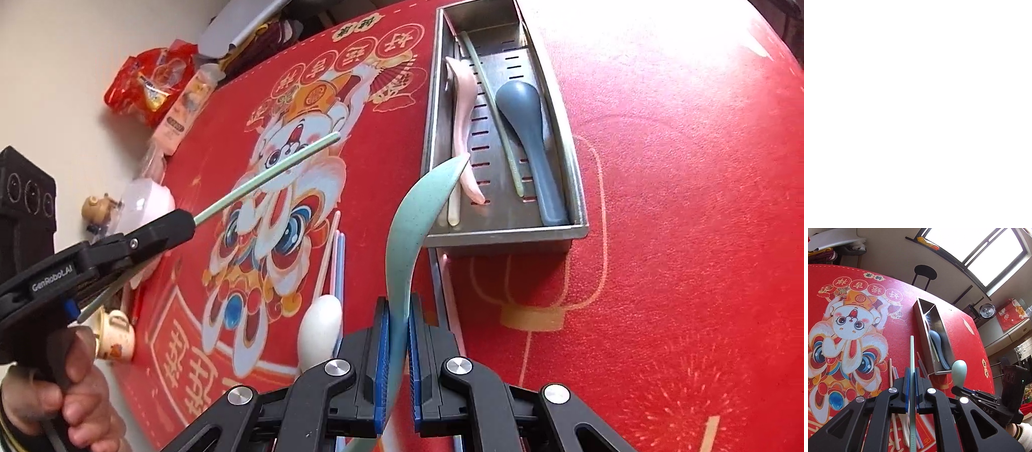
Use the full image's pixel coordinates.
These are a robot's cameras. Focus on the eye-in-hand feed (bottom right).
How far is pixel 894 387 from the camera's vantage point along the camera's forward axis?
0.08 metres

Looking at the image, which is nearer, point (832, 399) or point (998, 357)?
point (832, 399)

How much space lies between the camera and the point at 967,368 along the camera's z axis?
1.313 ft

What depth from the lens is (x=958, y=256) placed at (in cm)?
98.4

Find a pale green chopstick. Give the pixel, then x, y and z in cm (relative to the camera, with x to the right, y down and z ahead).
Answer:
(912, 355), at (-1.0, 2.1, 14.0)

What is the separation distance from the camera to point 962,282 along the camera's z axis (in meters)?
1.19

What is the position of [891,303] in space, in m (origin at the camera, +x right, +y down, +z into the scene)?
(-0.097, -0.125, 0.344)

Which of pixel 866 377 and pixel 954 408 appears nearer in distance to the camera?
pixel 954 408

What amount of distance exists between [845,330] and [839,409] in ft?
0.60

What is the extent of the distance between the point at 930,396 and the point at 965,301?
170.5cm

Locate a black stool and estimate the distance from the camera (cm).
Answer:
(925,274), 84.9 cm

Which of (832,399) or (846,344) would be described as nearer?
(832,399)

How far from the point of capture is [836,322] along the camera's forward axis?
20.6 centimetres

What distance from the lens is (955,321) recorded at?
0.53m

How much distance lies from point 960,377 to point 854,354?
0.24 m

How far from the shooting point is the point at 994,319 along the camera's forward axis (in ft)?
5.11

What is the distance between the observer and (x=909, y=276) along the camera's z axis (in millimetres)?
1080

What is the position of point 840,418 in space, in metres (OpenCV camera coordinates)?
(-0.049, 0.050, 0.038)

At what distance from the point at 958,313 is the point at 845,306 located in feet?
1.94
